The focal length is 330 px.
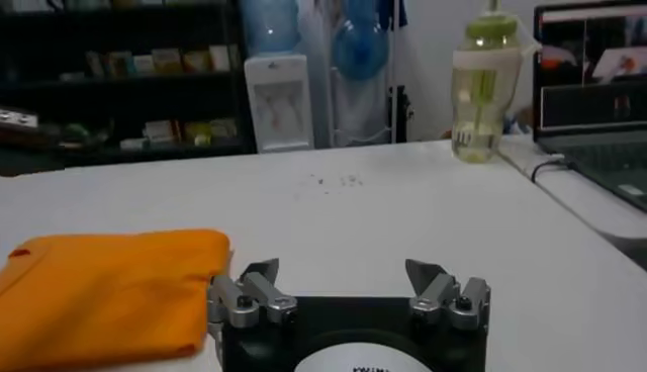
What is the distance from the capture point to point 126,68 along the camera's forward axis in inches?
68.24

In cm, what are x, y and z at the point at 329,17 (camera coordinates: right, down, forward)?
(1.2, -78.4, 149.6)

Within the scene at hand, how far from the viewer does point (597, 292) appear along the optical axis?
0.30 metres

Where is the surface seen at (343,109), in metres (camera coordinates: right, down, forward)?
(0.092, -0.446, 1.821)

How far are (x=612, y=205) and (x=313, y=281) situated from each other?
376mm

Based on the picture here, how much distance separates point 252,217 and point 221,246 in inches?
2.52

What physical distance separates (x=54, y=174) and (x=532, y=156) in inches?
32.01

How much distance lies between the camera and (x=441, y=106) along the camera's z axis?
6.830 feet

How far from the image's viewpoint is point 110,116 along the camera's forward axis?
1.91m

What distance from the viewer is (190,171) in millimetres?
562

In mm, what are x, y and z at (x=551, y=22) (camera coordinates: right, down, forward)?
(404, -302, 591)

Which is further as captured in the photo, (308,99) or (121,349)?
(308,99)

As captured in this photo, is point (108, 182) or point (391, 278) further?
point (108, 182)

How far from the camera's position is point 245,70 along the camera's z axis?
5.161 ft

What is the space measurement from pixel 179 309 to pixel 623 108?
0.80 metres

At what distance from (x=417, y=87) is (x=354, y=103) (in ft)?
1.60

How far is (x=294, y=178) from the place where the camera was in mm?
516

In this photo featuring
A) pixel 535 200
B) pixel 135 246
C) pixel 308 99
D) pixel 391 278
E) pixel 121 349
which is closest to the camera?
pixel 121 349

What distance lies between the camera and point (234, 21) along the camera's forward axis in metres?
1.67

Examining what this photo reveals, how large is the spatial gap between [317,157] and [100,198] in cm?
34.5

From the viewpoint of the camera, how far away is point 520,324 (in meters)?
0.28

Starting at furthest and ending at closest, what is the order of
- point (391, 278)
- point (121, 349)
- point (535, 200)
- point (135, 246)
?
point (535, 200)
point (135, 246)
point (391, 278)
point (121, 349)

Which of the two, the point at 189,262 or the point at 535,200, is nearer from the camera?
the point at 189,262
